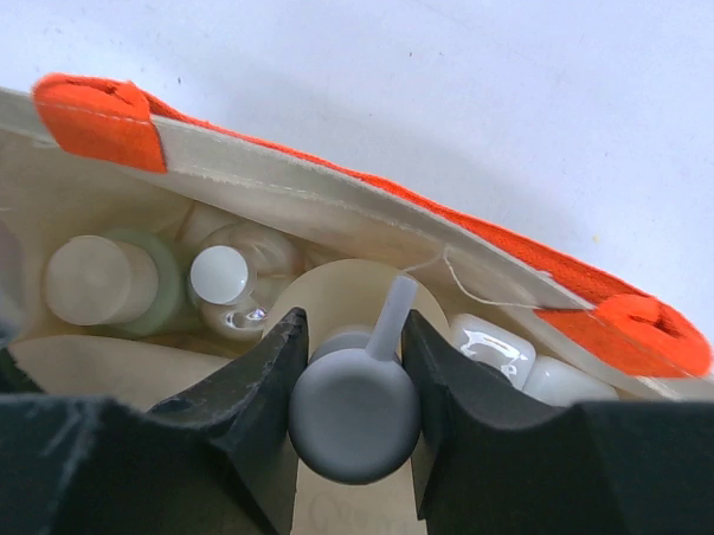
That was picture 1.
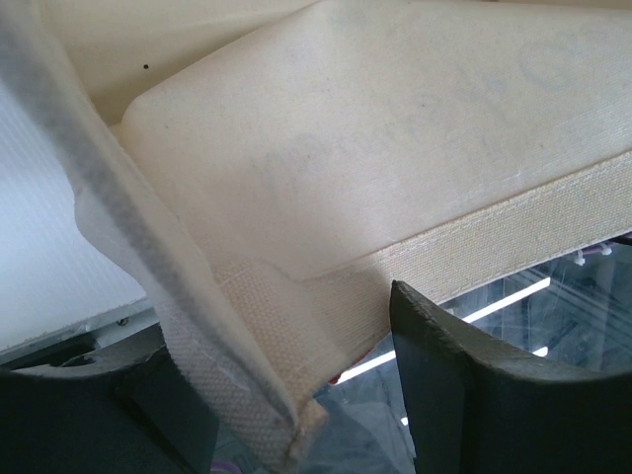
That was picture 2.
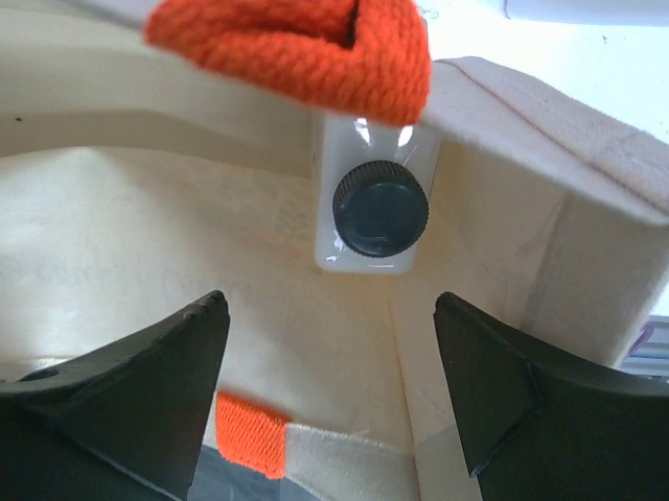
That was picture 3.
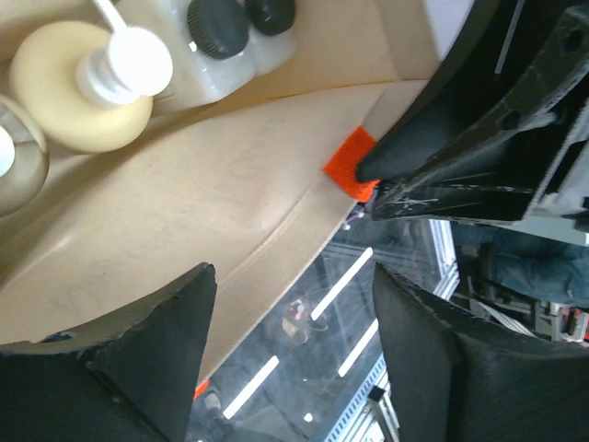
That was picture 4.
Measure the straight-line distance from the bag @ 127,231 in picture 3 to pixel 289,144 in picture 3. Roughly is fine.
Roughly 5 inches.
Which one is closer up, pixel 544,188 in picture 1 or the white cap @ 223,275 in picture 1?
The white cap @ 223,275 in picture 1, it seems.
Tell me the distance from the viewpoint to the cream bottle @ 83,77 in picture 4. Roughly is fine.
About 7 inches.
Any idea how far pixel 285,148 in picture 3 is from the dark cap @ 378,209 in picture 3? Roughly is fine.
About 7 inches apart.
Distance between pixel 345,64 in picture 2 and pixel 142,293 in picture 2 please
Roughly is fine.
It's about 9 inches.
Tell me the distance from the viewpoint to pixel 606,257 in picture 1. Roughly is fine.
Approximately 15 inches.
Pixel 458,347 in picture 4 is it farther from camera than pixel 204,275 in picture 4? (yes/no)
no
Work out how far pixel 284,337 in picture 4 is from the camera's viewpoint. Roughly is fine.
It's about 21 inches away.
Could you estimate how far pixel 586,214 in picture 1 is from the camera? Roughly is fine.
Looks like 16 inches.
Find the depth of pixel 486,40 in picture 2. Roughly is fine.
I'd say 7 inches.
